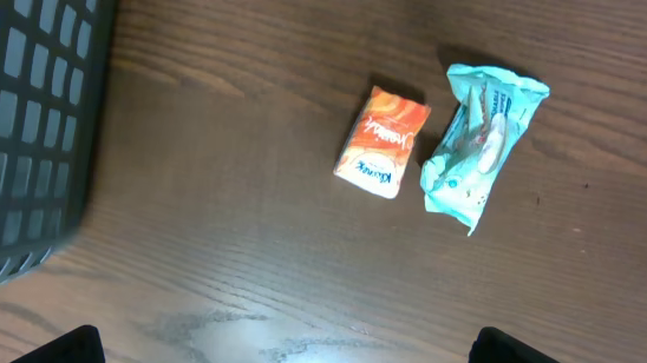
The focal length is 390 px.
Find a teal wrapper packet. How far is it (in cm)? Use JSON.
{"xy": [501, 96], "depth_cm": 27.1}
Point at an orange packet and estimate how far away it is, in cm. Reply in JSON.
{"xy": [372, 163], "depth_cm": 28.6}
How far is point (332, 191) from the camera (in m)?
0.323
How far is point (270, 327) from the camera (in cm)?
33.0
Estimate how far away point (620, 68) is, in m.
0.300
